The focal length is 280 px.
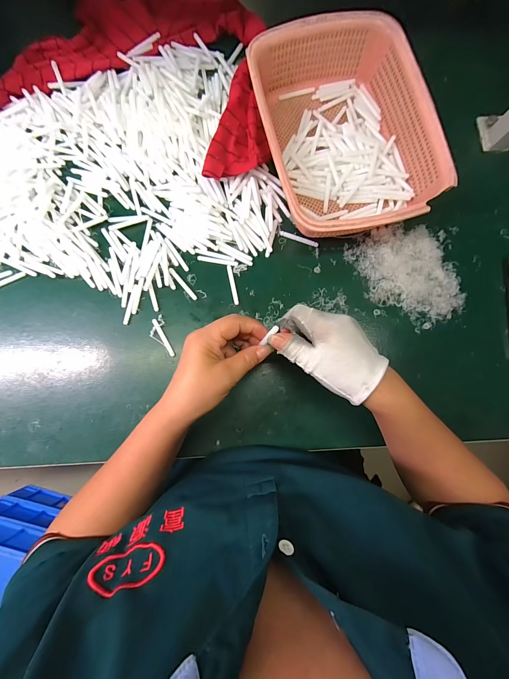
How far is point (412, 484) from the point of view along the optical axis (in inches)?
12.90

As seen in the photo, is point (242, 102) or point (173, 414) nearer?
point (173, 414)

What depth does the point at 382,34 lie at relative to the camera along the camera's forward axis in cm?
37.8

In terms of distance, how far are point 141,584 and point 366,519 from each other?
163mm

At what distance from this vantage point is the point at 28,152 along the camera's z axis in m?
0.407

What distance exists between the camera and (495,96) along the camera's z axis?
43.1cm

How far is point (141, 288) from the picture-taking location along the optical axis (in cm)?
39.5

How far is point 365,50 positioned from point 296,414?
1.742 ft

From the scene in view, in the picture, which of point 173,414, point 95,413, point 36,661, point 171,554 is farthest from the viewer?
point 95,413

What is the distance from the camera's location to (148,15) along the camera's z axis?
1.379 ft

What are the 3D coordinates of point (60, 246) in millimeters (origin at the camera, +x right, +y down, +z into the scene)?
(-275, -131, 391)

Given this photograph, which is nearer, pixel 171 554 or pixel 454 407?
pixel 171 554

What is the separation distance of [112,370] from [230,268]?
8.63 inches

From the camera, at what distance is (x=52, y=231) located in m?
0.391

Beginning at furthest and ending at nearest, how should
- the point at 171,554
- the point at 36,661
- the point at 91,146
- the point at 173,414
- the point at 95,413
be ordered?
the point at 91,146, the point at 95,413, the point at 173,414, the point at 171,554, the point at 36,661

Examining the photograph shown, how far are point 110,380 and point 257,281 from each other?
0.813 feet

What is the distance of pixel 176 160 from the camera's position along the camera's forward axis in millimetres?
412

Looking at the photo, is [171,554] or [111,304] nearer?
[171,554]

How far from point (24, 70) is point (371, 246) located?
583 mm

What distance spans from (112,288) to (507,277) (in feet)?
1.872

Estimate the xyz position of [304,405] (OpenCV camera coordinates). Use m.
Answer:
(0.070, 0.091, 0.382)

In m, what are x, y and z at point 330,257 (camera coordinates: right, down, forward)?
(0.112, -0.121, 0.409)

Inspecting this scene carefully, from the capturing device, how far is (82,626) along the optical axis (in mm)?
158
